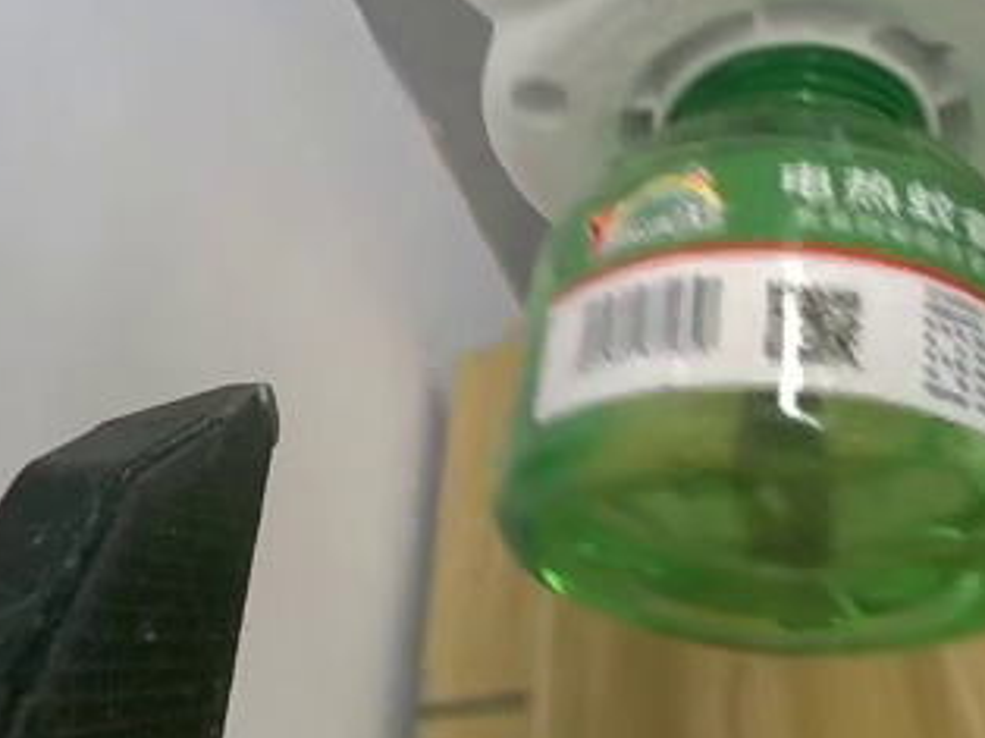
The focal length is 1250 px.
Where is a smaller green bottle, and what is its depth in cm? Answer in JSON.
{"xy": [886, 456], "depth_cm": 8.5}
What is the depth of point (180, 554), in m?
0.079
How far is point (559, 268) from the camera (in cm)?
9.9
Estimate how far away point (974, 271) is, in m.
0.090
